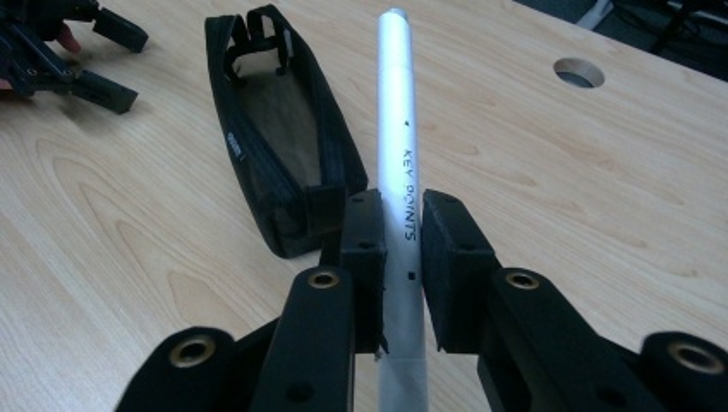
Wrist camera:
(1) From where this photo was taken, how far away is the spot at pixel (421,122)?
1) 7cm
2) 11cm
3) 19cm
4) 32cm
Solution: 4
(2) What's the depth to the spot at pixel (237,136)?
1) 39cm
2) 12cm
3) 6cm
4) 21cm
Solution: 4
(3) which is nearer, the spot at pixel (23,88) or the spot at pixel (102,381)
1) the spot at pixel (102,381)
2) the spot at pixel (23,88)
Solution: 1
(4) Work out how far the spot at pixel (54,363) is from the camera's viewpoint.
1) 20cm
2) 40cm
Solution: 1
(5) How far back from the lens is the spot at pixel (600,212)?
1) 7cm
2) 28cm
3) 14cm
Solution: 2
